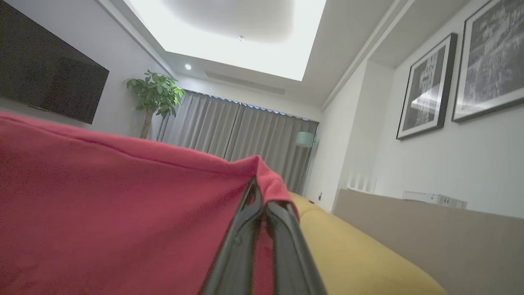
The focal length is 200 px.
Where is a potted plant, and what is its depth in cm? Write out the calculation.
Location: (155, 94)
Edge pixels: (136, 108), (182, 95)
Span in pixels = sqrt((182 - 136)^2 + (108 - 95)^2) = 48 px
Physical span ≈ 76.6 cm
Depth = focal length * physical span / span in pixels = 200 * 76.6 / 48 = 319.2 cm
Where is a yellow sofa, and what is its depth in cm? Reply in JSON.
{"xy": [360, 254], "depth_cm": 64.4}
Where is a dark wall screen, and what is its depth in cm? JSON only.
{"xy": [45, 81], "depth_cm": 183.8}
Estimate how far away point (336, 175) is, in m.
1.939
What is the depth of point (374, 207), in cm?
110.9
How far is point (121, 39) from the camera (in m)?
2.594
